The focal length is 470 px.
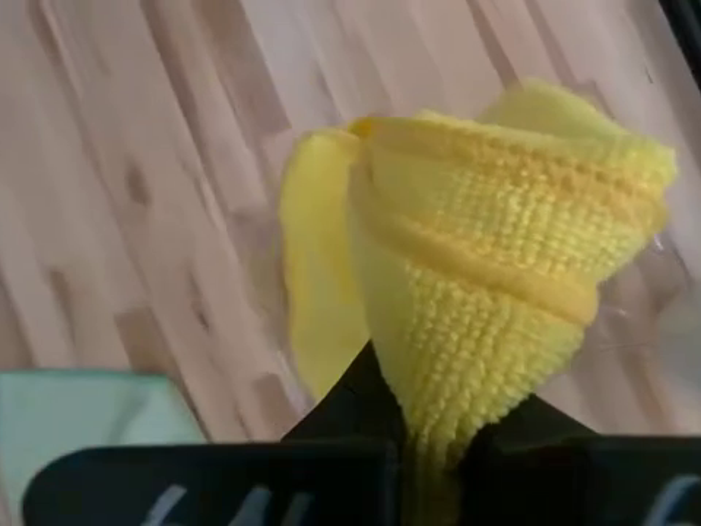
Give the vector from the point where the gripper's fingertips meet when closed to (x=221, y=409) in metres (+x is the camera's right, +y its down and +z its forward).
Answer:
(-0.130, 0.112, 0.316)

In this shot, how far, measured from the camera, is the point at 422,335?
0.07 metres

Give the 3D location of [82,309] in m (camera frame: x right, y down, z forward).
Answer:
(-0.246, 0.042, 0.442)

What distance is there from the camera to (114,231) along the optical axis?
1.434ft

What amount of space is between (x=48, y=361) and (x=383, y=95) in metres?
0.39

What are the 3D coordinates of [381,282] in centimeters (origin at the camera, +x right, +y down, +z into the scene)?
(0.5, 0.3, 8.0)

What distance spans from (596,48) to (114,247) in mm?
453

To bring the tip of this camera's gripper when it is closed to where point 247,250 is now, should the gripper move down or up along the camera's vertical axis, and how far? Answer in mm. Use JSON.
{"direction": "up", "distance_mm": 30}

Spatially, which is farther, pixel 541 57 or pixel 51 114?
pixel 51 114

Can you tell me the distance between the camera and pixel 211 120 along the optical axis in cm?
42.5

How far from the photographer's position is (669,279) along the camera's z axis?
1.226 ft

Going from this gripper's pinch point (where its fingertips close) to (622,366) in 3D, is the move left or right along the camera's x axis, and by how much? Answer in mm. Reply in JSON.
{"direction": "right", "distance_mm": 210}

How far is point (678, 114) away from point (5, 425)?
2.153ft

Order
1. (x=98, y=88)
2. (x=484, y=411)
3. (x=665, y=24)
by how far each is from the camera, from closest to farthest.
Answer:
1. (x=484, y=411)
2. (x=665, y=24)
3. (x=98, y=88)

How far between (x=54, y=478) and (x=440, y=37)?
1.408 feet

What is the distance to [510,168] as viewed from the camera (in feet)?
0.23

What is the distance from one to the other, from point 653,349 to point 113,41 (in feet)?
1.78

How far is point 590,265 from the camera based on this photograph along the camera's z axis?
71mm

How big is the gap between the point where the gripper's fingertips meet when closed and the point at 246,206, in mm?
337

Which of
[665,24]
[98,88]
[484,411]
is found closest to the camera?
[484,411]

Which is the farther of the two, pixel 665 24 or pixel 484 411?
pixel 665 24

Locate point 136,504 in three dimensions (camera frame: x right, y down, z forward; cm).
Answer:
(-1.7, 1.9, 3.7)

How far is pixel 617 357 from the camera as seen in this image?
0.38 meters

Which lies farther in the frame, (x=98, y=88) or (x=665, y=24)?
(x=98, y=88)

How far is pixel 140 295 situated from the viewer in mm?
434

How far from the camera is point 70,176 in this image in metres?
0.44

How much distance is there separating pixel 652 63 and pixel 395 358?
16.70 inches
